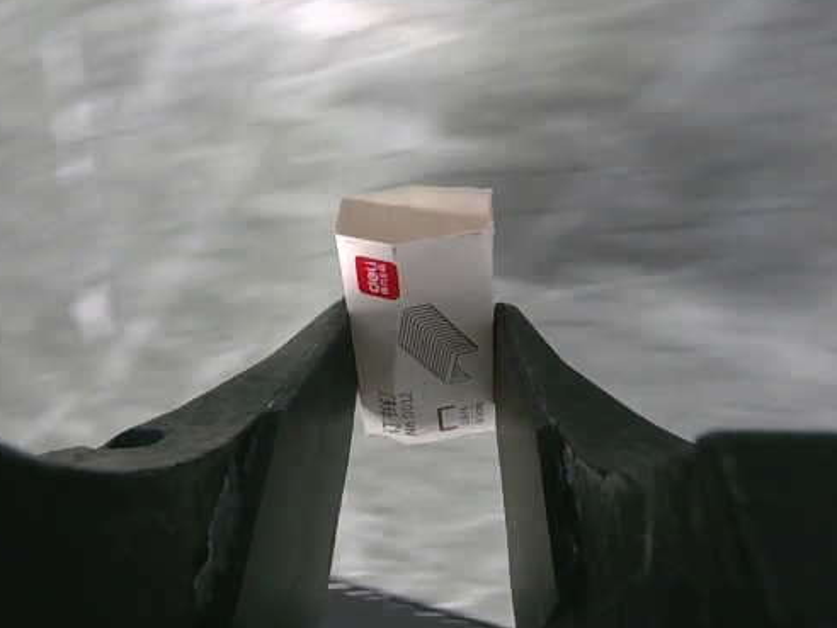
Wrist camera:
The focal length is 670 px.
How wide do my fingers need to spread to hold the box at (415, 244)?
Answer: Approximately 2.8 cm.
